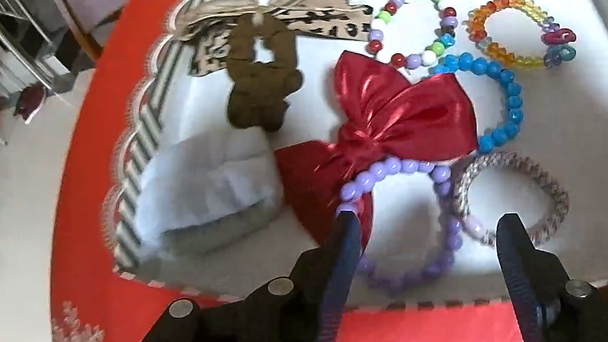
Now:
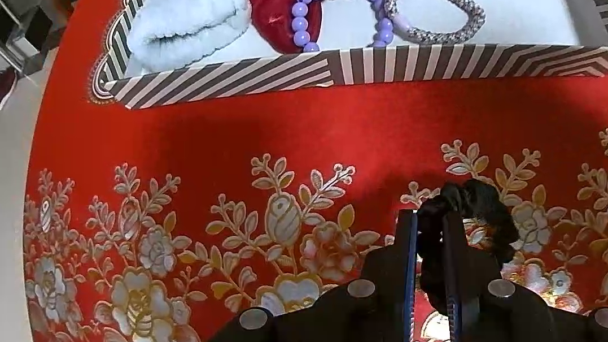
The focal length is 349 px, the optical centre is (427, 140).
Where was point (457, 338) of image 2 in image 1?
on the gripper
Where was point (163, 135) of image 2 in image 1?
hidden
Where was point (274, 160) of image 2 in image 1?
out of view
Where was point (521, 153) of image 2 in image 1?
out of view
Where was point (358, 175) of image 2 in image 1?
out of view
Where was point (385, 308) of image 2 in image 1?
on the gripper
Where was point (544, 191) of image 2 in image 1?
out of view
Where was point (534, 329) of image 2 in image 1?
on the gripper
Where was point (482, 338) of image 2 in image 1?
on the gripper
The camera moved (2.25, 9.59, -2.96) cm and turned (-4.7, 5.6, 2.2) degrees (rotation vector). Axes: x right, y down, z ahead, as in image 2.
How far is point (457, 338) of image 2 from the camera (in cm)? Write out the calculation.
Same point in image 1: it moves with the camera, so can't triangulate
Depth ≈ 6.9 cm
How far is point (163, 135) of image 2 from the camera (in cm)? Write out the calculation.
Same point in image 1: hidden, so can't triangulate
Depth ≈ 16.5 cm
